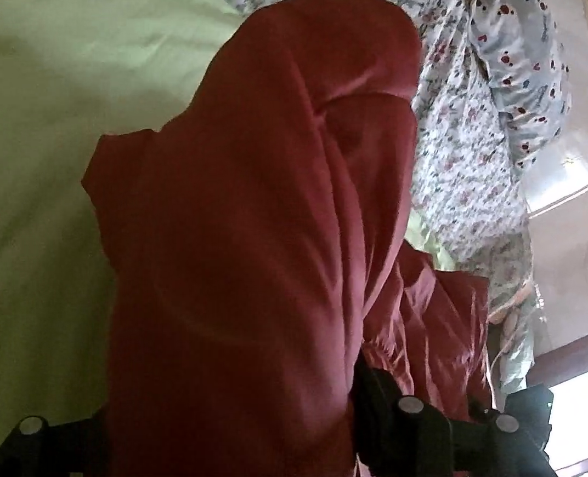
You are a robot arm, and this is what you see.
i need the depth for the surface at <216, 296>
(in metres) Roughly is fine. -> 0.07 metres
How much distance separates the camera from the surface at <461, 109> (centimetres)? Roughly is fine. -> 56 centimetres
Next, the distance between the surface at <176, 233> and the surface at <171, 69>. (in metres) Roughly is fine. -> 0.27 metres
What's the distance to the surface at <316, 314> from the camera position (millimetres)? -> 76 millimetres
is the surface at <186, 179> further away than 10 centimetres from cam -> No
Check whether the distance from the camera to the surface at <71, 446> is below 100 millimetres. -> Yes
